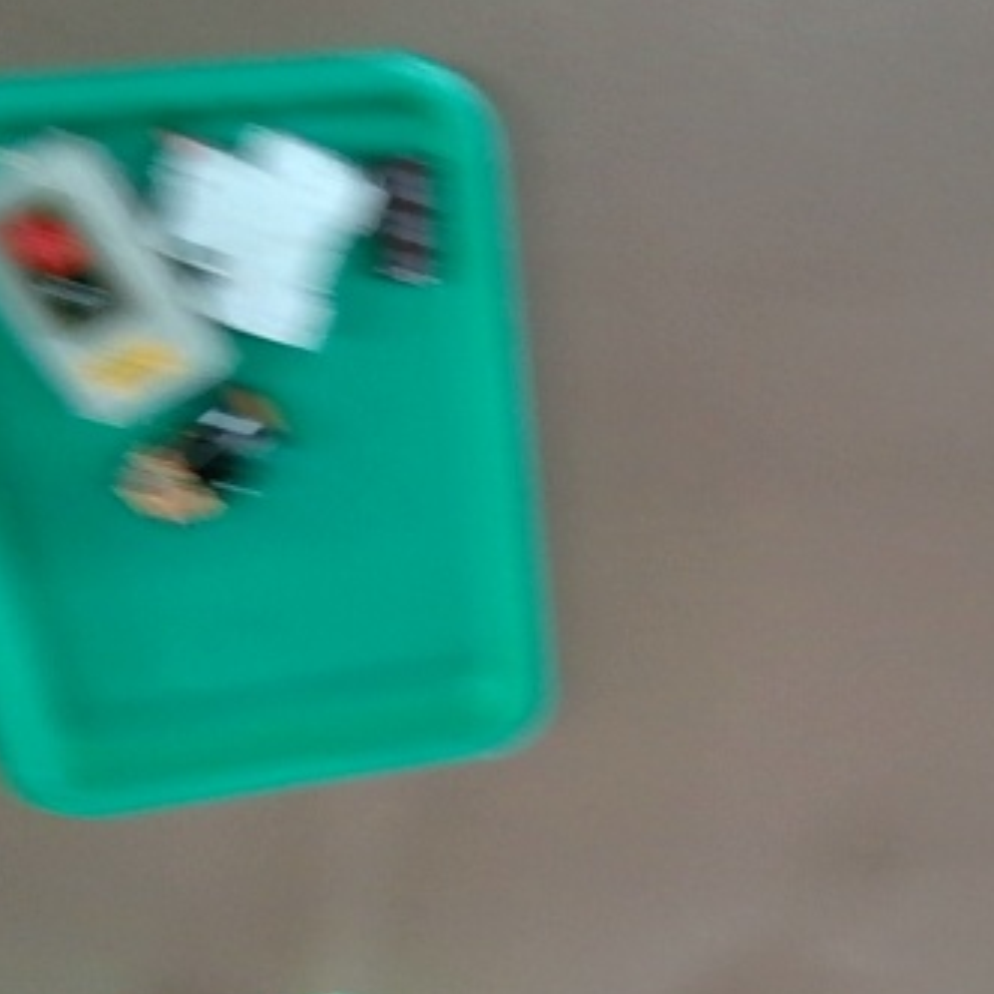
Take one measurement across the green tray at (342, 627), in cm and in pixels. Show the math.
Actual size ≈ 33.1 cm
Edges: (131, 69), (197, 796)
Apparent size = √((197 − 131)² + (796 − 69)²) = 730 px
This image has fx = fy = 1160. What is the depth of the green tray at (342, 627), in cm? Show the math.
Depth = focal length × actual size / apparent size = 1160 × 33.1 / 730 = 52.6 cm
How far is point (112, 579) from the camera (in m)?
0.547
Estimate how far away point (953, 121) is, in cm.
51.9
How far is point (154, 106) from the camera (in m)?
0.442
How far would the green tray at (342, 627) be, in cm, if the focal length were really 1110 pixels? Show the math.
Depth = focal length × actual size / apparent size = 1110 × 33.1 / 730 = 50.3 cm
